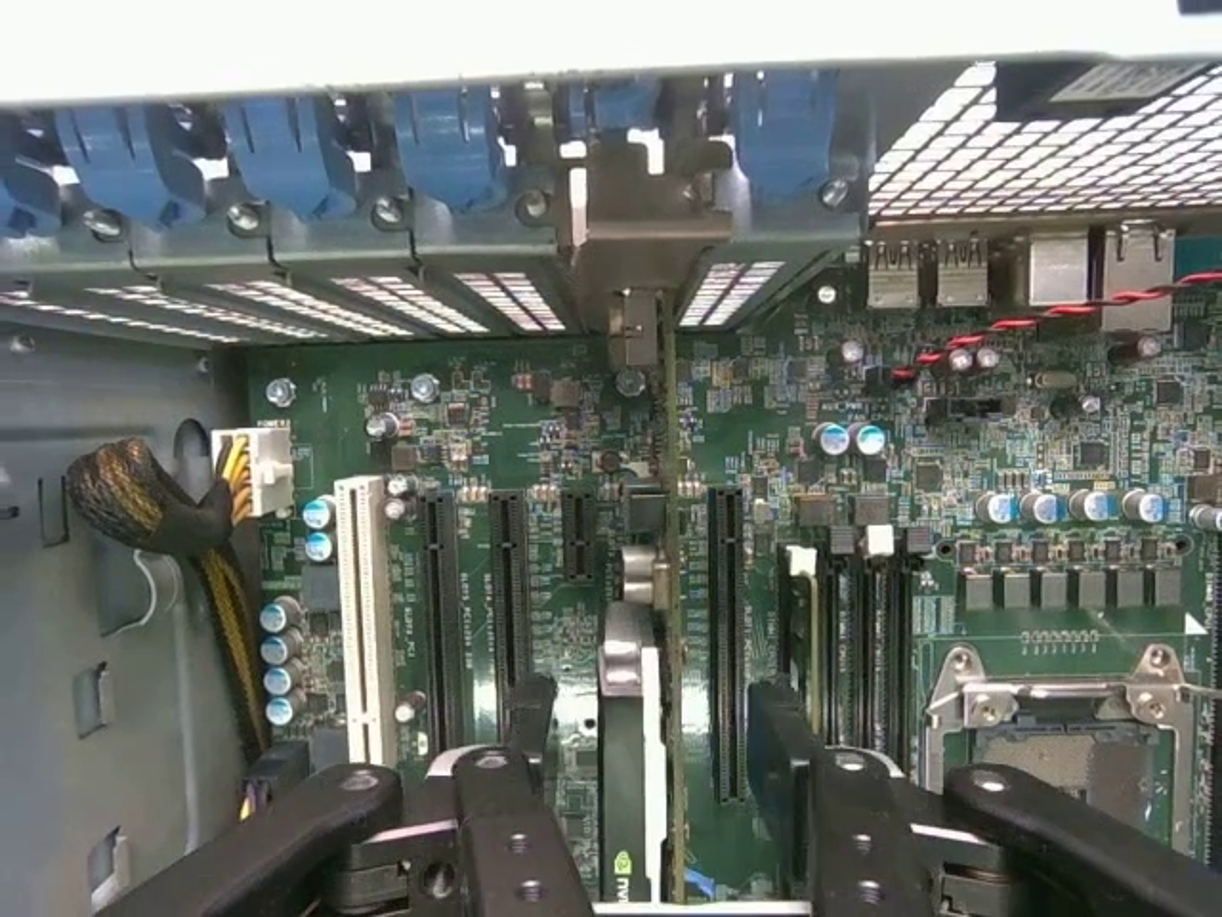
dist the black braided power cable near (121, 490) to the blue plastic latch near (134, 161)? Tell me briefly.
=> Roughly 3.2 inches.
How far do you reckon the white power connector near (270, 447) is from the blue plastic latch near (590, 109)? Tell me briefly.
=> I get 5.7 inches.
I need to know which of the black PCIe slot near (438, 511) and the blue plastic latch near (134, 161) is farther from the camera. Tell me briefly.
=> The black PCIe slot, I'd say.
